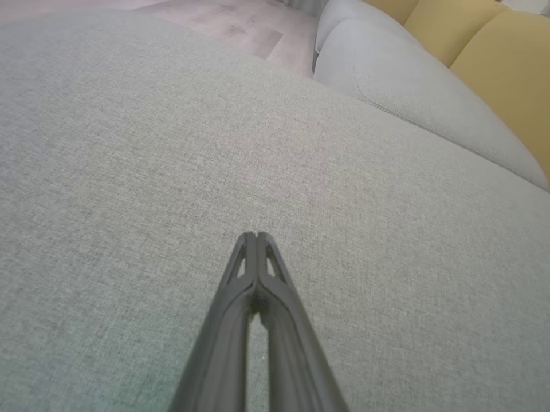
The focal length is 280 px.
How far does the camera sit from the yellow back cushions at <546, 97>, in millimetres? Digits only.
845
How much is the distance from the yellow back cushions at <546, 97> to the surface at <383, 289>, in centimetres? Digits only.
105.6
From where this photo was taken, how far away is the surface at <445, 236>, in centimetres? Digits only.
23.2
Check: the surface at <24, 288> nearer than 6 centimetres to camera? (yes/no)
No
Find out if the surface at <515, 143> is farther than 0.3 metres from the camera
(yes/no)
Yes
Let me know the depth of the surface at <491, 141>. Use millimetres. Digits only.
652
